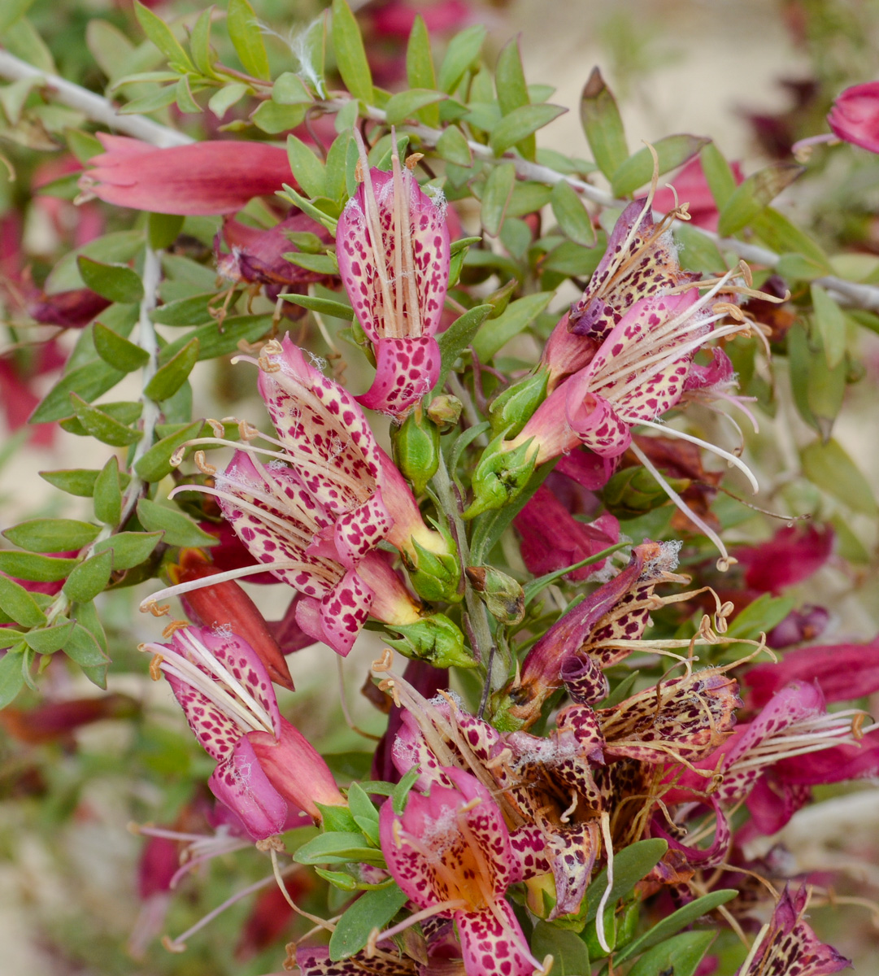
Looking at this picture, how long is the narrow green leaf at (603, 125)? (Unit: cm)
Around 1.1 cm long.
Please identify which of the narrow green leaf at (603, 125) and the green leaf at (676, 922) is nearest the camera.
Going with the green leaf.
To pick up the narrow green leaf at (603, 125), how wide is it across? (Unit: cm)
It's about 0.4 cm across.
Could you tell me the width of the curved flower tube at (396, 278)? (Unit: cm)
Somewhere near 0.8 cm.
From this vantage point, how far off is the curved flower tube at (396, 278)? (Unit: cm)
I'd say 11.2 cm.
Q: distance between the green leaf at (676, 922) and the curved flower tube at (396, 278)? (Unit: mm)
Somewhere around 57 mm.
